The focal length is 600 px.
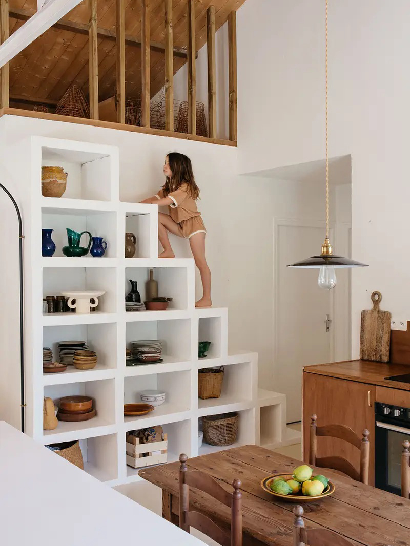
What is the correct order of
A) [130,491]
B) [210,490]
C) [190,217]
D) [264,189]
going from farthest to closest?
[264,189], [190,217], [130,491], [210,490]

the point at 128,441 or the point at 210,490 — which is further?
the point at 128,441

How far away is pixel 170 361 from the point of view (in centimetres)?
463

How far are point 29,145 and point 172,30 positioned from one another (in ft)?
6.97

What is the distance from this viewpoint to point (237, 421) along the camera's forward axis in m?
5.13

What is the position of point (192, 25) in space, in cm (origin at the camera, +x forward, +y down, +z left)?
(534, -219, 11)

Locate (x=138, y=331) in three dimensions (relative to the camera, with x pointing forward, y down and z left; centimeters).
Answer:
(499, 48, 55)

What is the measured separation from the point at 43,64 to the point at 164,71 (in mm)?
1130

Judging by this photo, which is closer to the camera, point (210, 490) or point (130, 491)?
point (210, 490)

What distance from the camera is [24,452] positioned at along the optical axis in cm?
219

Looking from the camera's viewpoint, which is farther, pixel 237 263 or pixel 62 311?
pixel 237 263

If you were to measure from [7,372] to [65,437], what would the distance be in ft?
2.30

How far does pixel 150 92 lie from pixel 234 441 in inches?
136

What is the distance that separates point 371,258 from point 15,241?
2.53 meters

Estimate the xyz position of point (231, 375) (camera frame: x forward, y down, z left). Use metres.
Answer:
(5.21, 0.88, -0.23)

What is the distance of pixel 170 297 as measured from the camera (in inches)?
191

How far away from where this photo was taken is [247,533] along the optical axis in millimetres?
2072

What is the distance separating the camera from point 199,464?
268 centimetres

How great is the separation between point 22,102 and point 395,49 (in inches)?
147

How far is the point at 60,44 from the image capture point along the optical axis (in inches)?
212

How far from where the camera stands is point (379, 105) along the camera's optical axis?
4324 mm

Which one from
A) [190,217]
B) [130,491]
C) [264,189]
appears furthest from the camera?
[264,189]

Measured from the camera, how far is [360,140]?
4.47 m
